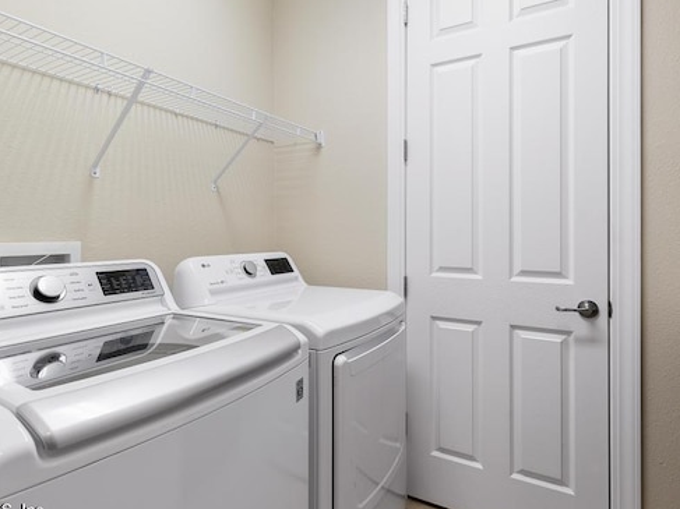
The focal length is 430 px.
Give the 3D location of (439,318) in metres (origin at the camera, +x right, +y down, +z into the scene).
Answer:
(0.44, 0.28, 1.96)

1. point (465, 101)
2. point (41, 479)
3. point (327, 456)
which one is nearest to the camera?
point (41, 479)

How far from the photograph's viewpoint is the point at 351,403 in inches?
51.4

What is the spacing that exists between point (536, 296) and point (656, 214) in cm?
50

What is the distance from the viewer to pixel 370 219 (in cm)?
208

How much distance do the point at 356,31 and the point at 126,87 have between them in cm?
111

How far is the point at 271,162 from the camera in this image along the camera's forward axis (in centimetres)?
233

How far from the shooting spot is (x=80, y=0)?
1.42 meters

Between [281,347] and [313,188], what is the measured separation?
4.30ft

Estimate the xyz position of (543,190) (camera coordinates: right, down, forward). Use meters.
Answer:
(0.80, -0.26, 1.72)

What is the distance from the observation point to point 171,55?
1740 millimetres

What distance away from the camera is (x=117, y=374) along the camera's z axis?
78 centimetres

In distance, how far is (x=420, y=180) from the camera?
196 cm

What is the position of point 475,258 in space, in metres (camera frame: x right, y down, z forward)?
(0.58, 0.02, 1.86)

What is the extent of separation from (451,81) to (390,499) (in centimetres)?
171

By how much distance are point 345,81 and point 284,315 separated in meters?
1.34

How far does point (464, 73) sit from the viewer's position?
1.85m

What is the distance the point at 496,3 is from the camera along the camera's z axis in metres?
1.77

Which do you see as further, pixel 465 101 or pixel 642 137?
pixel 465 101

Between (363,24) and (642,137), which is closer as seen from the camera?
(642,137)

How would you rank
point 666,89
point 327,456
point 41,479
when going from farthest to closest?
point 666,89 → point 327,456 → point 41,479

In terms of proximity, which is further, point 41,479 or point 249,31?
point 249,31

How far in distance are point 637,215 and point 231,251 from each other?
5.47 ft
